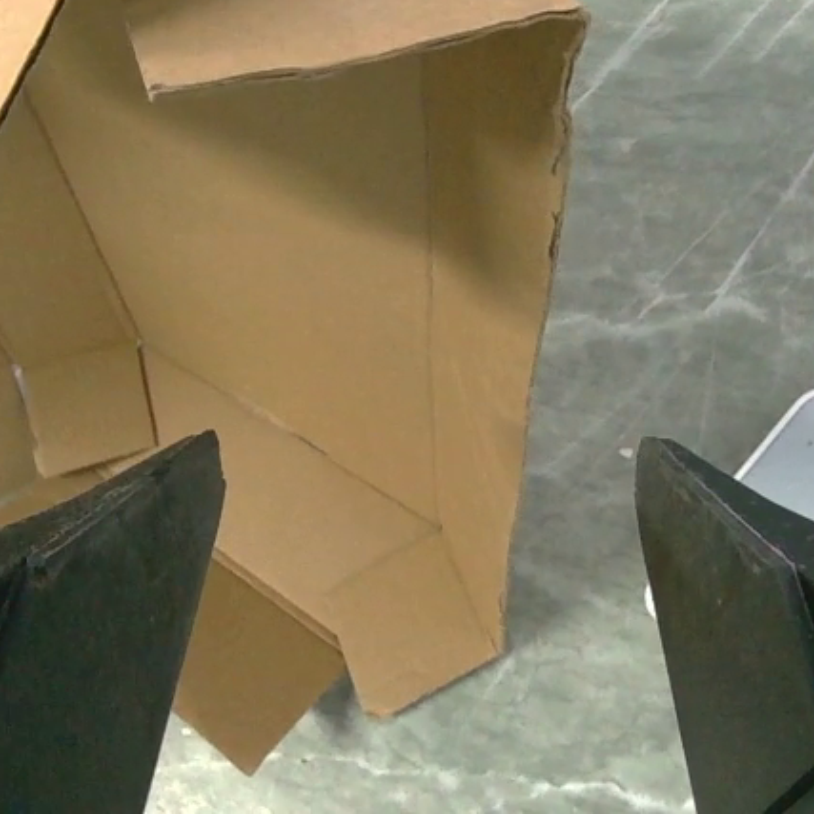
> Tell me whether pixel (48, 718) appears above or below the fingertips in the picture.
Below
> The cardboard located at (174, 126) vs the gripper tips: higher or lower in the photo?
Higher
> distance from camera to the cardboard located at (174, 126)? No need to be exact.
About 26 centimeters
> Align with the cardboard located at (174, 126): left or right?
Left
